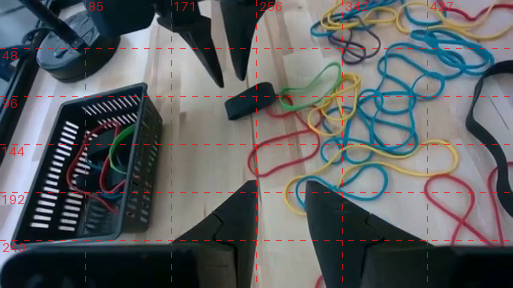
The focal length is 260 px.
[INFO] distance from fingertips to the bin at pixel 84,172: 0.273 meters
